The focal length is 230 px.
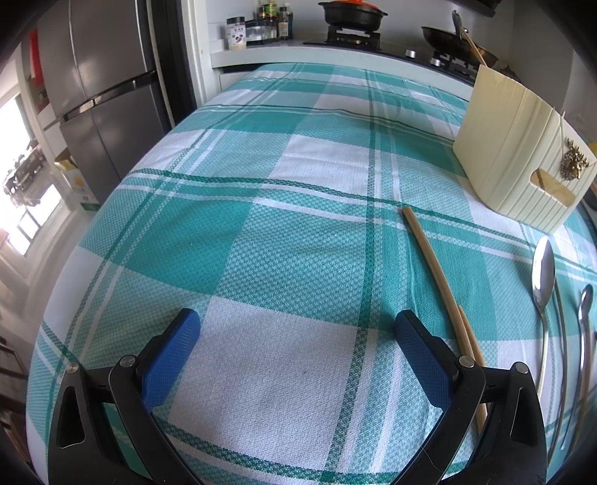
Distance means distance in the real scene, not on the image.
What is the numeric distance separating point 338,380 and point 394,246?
86 mm

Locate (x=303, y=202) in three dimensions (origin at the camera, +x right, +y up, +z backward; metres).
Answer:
(0.004, 0.031, -0.157)

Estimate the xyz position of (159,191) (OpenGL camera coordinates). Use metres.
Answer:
(-0.117, 0.047, -0.167)

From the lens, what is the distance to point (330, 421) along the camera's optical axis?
0.264 ft

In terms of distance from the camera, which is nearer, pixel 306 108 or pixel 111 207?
pixel 111 207

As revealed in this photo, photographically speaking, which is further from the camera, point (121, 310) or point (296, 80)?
point (296, 80)

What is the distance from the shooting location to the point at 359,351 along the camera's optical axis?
0.100m

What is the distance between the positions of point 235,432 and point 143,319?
7.9 cm

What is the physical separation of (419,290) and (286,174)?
0.127m

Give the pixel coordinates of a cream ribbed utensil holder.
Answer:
(521, 164)

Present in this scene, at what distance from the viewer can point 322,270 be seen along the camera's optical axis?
0.413 ft

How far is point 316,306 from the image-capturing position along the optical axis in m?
0.114

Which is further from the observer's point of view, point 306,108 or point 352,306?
point 306,108

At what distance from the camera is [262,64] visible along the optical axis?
478 millimetres

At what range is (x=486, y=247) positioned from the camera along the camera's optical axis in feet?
0.449

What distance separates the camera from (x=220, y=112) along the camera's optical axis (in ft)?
0.864

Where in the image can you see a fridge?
(104,93)

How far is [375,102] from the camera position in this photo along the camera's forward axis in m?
0.297

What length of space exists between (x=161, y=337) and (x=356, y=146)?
0.218 meters
